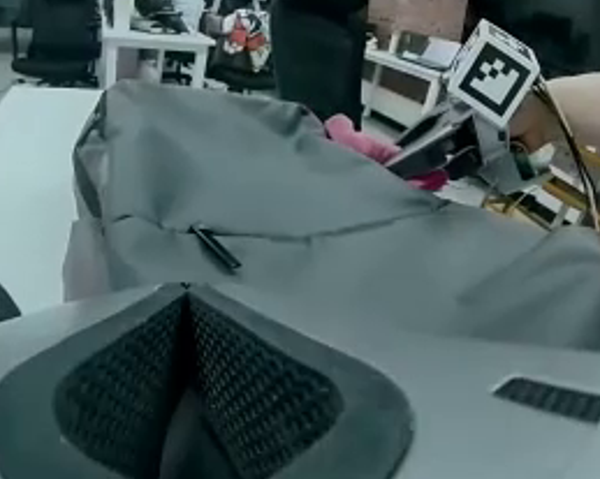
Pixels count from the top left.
<question>How far apart are the surface at (x=66, y=156) and the surface at (x=309, y=42) in real space, point to point?</question>
<answer>0.68 m</answer>
<question>Order the surface at (x=469, y=15) and the surface at (x=309, y=42) by distance to the camera: which is closest?</question>
<answer>The surface at (x=309, y=42)</answer>
<question>Which is further into the scene, the surface at (x=66, y=156) or the surface at (x=225, y=56)?</question>
<answer>The surface at (x=225, y=56)</answer>
<question>Tell me: the surface at (x=181, y=42) or the surface at (x=75, y=68), which is nearer the camera?</question>
<answer>The surface at (x=181, y=42)</answer>
